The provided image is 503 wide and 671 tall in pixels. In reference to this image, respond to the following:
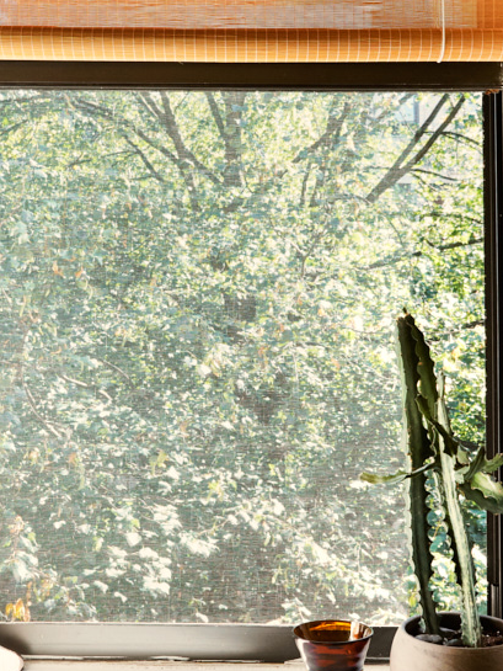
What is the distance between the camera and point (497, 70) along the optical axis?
1.57 metres

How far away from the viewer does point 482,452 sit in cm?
128

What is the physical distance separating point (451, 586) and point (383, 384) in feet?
1.24

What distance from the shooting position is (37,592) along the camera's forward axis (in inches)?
61.1

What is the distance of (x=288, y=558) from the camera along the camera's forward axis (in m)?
1.57

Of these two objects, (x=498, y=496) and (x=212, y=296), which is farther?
(x=212, y=296)

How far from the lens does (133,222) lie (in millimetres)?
1548

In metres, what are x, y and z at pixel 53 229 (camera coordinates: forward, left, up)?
(1.54, 0.35, 0.19)

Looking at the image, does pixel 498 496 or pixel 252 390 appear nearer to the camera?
pixel 498 496

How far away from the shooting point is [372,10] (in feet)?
4.78

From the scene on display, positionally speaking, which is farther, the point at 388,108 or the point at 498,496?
the point at 388,108

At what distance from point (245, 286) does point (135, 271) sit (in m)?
0.19

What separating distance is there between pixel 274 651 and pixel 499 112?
3.35ft

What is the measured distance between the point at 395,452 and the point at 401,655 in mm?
375

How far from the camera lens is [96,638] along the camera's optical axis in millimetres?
1552

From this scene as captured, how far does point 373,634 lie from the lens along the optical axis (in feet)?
5.09

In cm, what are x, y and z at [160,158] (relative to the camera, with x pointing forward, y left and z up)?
(155, 16, 31)

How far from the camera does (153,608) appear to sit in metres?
1.57

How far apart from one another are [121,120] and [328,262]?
441 mm

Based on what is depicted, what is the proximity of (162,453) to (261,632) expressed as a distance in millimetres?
354

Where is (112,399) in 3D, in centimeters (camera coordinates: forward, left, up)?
(155, 24, -11)
